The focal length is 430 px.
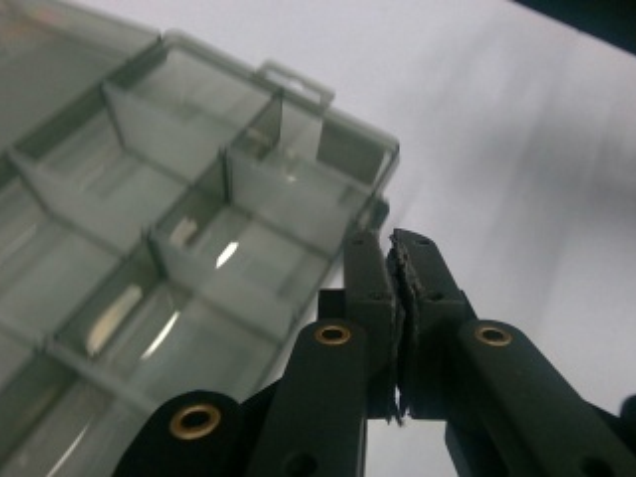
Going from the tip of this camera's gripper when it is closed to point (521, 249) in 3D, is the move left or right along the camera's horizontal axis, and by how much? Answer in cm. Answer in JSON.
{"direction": "right", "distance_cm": 9.6}

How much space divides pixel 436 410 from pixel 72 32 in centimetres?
28.2

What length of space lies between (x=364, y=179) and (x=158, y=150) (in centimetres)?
10.4

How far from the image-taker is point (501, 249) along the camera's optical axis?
0.756 ft

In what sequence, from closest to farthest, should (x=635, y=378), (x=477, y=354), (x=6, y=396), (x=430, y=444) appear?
1. (x=477, y=354)
2. (x=6, y=396)
3. (x=430, y=444)
4. (x=635, y=378)

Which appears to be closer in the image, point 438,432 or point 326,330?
point 326,330

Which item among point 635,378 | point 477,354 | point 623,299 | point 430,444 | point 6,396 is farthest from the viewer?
point 623,299

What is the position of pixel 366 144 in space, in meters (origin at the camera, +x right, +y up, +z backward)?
(0.024, 0.046, -0.210)

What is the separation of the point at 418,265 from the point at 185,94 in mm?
205

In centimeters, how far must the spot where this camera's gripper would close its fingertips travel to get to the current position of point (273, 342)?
9.3

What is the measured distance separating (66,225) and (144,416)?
95mm

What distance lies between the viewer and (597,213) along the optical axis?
25.3 cm

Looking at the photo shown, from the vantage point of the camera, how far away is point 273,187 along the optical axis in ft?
0.63

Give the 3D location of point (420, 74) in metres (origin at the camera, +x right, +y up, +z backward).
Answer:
(0.071, 0.114, -0.294)

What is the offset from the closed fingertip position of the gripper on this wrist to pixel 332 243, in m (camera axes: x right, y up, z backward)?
(-0.010, 0.005, -0.092)

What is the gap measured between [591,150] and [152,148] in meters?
0.28

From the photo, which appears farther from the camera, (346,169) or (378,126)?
(378,126)

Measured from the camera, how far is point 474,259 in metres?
0.23

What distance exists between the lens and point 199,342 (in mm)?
186

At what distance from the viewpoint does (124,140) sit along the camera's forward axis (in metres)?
0.22

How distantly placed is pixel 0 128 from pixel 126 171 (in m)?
0.07

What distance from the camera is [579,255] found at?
236 millimetres

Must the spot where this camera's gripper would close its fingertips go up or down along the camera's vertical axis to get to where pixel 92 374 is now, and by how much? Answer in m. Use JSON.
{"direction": "down", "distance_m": 0.038}

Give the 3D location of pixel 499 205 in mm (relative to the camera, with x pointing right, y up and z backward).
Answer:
(107, 19, -246)

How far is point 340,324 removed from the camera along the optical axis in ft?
0.24

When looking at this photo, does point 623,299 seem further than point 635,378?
Yes

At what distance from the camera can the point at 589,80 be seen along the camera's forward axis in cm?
31.8
